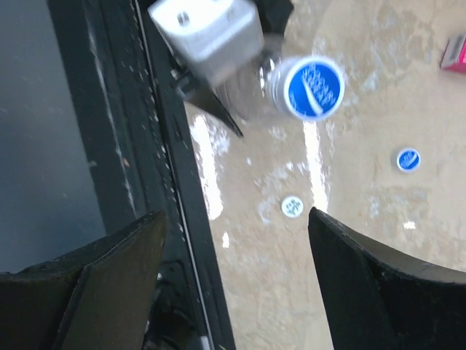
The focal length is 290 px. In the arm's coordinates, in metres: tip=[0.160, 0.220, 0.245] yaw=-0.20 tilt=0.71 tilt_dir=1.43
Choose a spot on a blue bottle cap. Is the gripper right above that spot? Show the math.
Blue bottle cap: pixel (314, 87)
Going straight down, the gripper lands at: (247, 163)
Error right in the picture ~ 0.037 m
Error up in the picture ~ 0.063 m
Picture right, in the arm's axes = (cos(yaw), sin(yaw)) = (cos(-0.20), sin(-0.20)) = (0.980, -0.199)
Picture up, in the arm's axes = (-sin(yaw), cos(yaw)) = (0.199, 0.980)
Move = error right * picture right + error up * picture up = 0.037 * (0.980, -0.199) + 0.063 * (0.199, 0.980) = (0.049, 0.054) m
Target = tip + move = (0.160, 0.220) + (0.049, 0.054) = (0.209, 0.274) m
Distance to move = sqrt(0.049**2 + 0.054**2) = 0.073 m
Lined up (within 0.02 m)? 0.073 >= 0.02, so no
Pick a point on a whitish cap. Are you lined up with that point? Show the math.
Whitish cap: pixel (291, 205)
Going straight down, the gripper lands at: (247, 163)
Error right in the picture ~ 0.060 m
Error up in the picture ~ -0.055 m
Picture right, in the arm's axes = (cos(yaw), sin(yaw)) = (cos(-0.20), sin(-0.20)) = (0.980, -0.199)
Picture up, in the arm's axes = (-sin(yaw), cos(yaw)) = (0.199, 0.980)
Move = error right * picture right + error up * picture up = 0.060 * (0.980, -0.199) + (-0.055) * (0.199, 0.980) = (0.048, -0.066) m
Target = tip + move = (0.160, 0.220) + (0.048, -0.066) = (0.208, 0.154) m
Distance to move = sqrt(0.048**2 + (-0.066)**2) = 0.082 m
Lined up (within 0.02 m)? 0.082 >= 0.02, so no
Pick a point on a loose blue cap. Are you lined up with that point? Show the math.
Loose blue cap: pixel (407, 159)
Going straight down, the gripper lands at: (247, 163)
Error right in the picture ~ 0.201 m
Error up in the picture ~ 0.009 m
Picture right, in the arm's axes = (cos(yaw), sin(yaw)) = (cos(-0.20), sin(-0.20)) = (0.980, -0.199)
Picture up, in the arm's axes = (-sin(yaw), cos(yaw)) = (0.199, 0.980)
Move = error right * picture right + error up * picture up = 0.201 * (0.980, -0.199) + 0.009 * (0.199, 0.980) = (0.199, -0.031) m
Target = tip + move = (0.160, 0.220) + (0.199, -0.031) = (0.359, 0.189) m
Distance to move = sqrt(0.199**2 + (-0.031)**2) = 0.201 m
Lined up (within 0.02 m)? 0.201 >= 0.02, so no
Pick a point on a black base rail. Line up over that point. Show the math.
Black base rail: pixel (109, 146)
Going straight down, the gripper lands at: (247, 163)
Error right in the picture ~ -0.187 m
Error up in the picture ~ 0.022 m
Picture right, in the arm's axes = (cos(yaw), sin(yaw)) = (cos(-0.20), sin(-0.20)) = (0.980, -0.199)
Picture up, in the arm's axes = (-sin(yaw), cos(yaw)) = (0.199, 0.980)
Move = error right * picture right + error up * picture up = -0.187 * (0.980, -0.199) + 0.022 * (0.199, 0.980) = (-0.179, 0.059) m
Target = tip + move = (0.160, 0.220) + (-0.179, 0.059) = (-0.019, 0.279) m
Distance to move = sqrt((-0.179)**2 + 0.059**2) = 0.188 m
Lined up before the move (within 0.02 m)? 0.188 >= 0.02, so no
